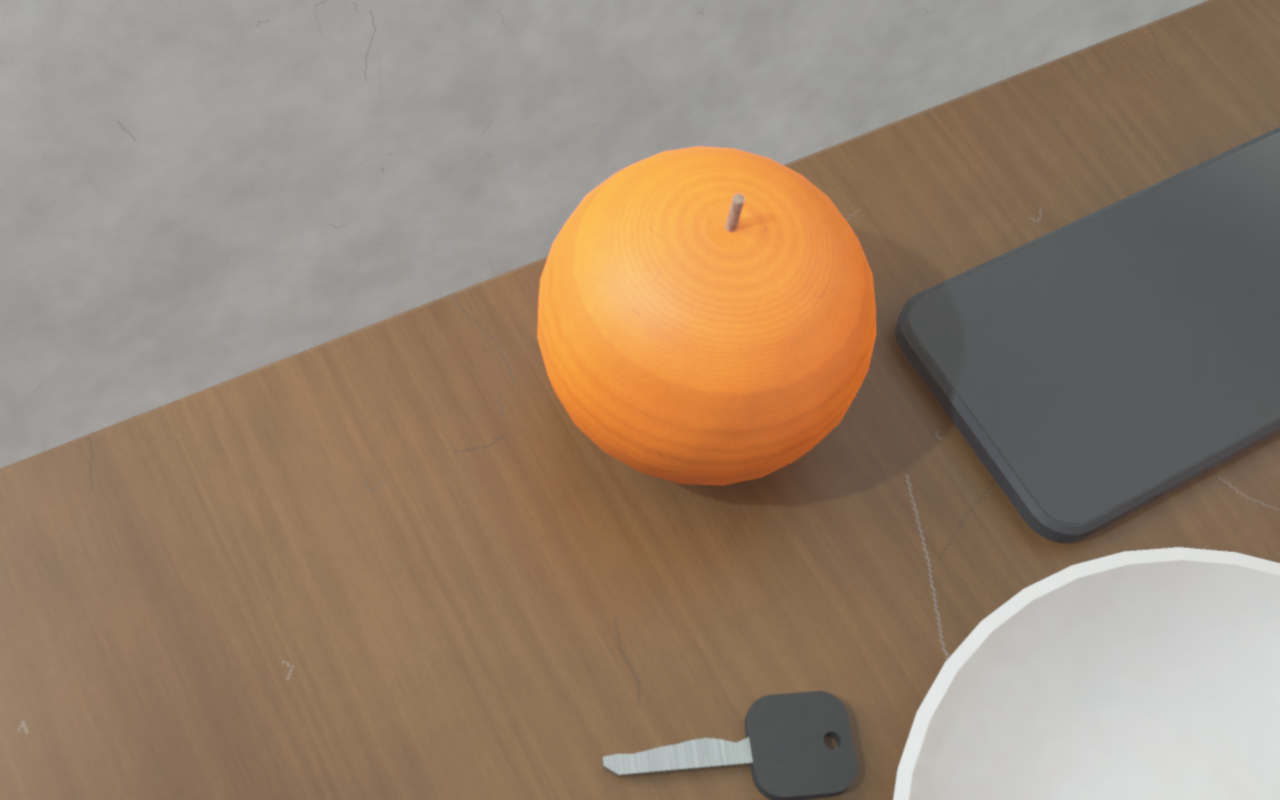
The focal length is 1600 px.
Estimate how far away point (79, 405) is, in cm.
79.5
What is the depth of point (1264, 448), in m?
0.403
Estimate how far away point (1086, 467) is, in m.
0.385
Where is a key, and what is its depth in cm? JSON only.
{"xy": [767, 748], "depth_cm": 34.7}
